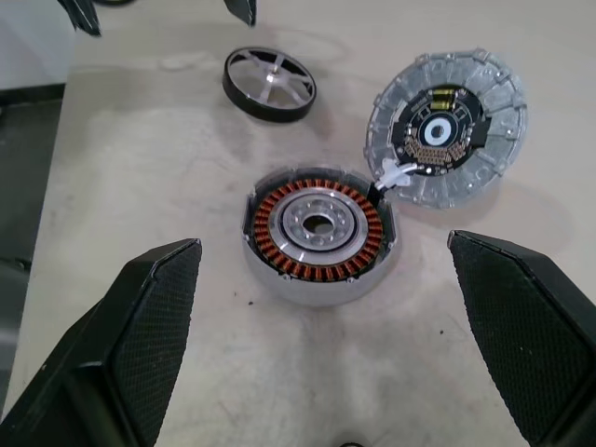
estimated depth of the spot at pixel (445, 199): 0.204 m.
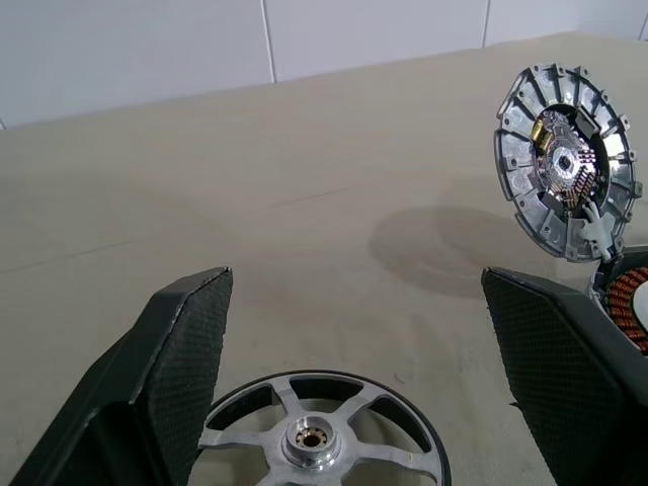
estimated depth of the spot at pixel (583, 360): 0.064 m.
